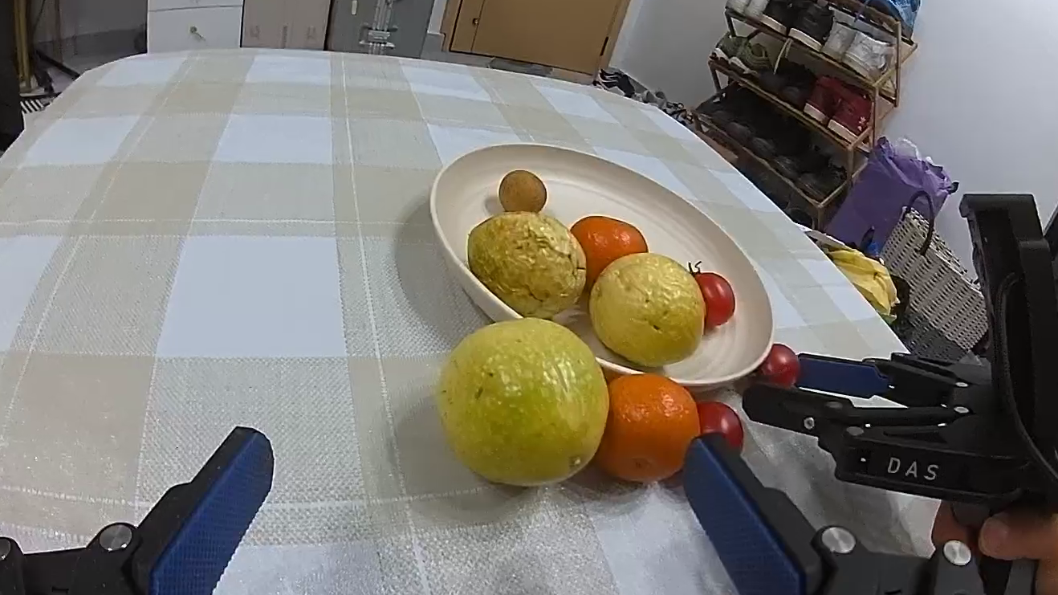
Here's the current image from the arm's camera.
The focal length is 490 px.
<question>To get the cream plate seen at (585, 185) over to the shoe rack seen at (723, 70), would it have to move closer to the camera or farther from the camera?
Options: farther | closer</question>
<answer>farther</answer>
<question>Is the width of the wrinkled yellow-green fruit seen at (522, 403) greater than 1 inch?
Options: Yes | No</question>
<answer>Yes</answer>
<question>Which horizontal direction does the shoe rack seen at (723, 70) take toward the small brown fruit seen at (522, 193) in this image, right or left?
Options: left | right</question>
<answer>left</answer>
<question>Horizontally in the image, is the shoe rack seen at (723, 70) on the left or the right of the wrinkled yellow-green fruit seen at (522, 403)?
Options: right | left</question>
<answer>right</answer>
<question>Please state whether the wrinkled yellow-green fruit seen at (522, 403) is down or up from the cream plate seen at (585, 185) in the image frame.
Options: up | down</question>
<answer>down</answer>
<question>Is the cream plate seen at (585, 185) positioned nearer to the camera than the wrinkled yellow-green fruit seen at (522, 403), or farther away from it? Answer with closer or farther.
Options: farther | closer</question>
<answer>farther</answer>
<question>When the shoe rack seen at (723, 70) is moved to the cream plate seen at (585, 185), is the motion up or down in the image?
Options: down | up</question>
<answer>down</answer>
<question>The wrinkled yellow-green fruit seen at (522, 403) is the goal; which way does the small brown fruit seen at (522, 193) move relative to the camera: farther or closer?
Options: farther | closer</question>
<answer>closer</answer>
